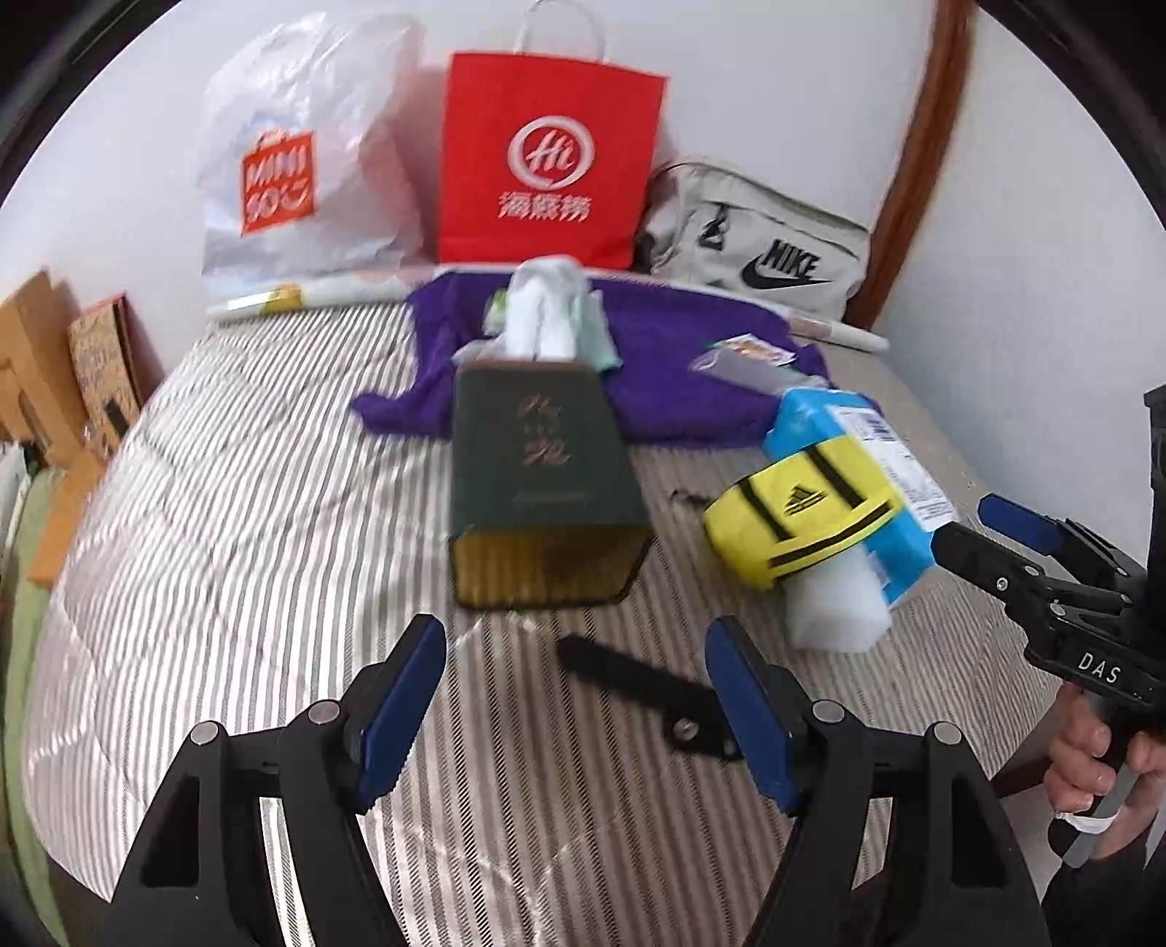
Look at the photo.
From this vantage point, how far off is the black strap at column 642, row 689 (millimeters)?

183

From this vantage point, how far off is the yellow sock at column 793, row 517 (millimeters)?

217

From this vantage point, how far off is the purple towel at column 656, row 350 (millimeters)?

382

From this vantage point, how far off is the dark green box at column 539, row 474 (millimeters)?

174

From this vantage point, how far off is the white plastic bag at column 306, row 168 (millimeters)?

261

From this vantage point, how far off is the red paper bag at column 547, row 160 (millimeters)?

362

